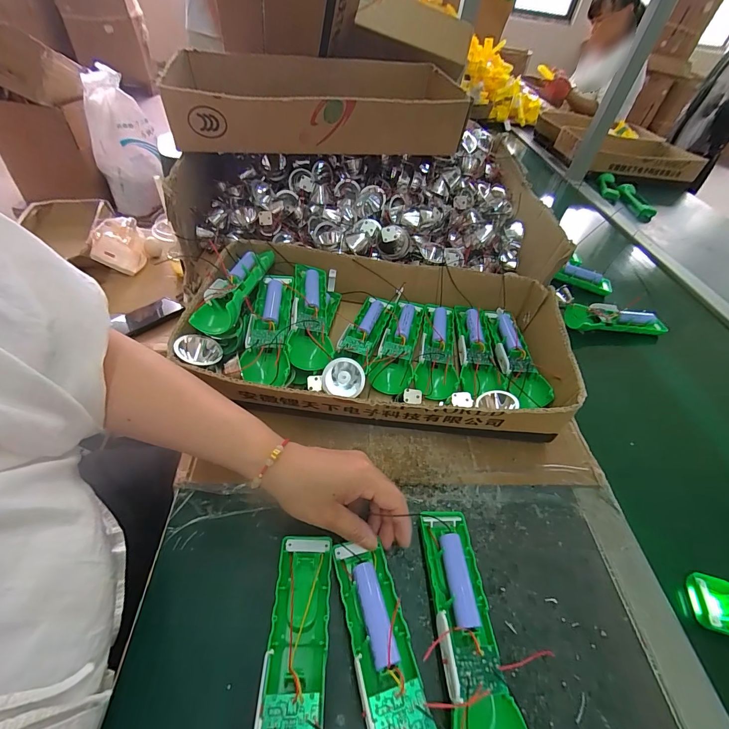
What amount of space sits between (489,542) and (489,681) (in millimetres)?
103

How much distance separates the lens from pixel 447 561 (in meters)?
0.282

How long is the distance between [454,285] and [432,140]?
0.670ft

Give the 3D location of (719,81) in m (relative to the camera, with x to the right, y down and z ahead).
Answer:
(0.864, -0.688, 0.860)

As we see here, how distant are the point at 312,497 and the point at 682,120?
133.6cm

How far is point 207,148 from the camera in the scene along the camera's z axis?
45.1 centimetres

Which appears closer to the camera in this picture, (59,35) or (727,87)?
(727,87)

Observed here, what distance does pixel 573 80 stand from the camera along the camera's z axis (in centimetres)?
120.3

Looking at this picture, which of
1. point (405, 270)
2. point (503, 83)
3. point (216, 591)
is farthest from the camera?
point (503, 83)

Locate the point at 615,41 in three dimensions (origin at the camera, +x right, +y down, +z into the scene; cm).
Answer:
(73.2, -94.2, 103.0)

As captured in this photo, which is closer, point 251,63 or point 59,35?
point 251,63

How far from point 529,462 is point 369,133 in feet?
1.491

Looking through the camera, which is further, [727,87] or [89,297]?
[727,87]

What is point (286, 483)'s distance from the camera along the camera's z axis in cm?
27.1

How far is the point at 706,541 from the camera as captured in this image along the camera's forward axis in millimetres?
482

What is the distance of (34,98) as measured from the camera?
1026mm

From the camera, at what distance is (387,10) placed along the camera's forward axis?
0.512 m

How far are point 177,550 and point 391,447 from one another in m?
0.212

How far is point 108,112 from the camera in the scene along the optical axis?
3.749 feet

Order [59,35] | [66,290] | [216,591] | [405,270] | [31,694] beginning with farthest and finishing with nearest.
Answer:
[59,35], [405,270], [216,591], [66,290], [31,694]

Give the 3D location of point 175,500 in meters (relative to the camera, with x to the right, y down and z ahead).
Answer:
(-0.175, 0.126, 0.327)

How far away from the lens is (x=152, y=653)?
0.823ft

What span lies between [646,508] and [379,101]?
680mm
